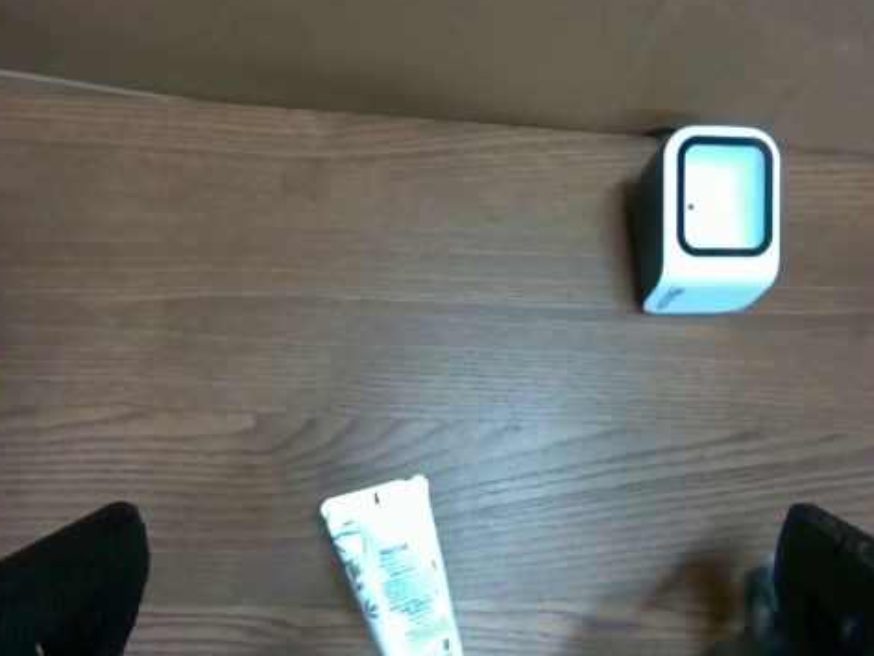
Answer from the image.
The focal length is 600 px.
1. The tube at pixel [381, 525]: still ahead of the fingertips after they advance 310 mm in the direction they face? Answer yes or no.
No
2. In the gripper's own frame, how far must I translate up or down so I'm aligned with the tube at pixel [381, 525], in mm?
209 mm down
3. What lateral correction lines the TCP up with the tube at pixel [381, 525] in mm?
45 mm to the left
